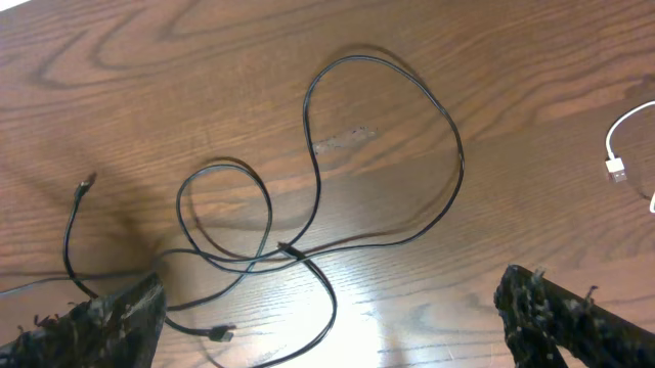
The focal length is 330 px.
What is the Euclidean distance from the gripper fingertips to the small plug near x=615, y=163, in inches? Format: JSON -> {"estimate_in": 17.5}
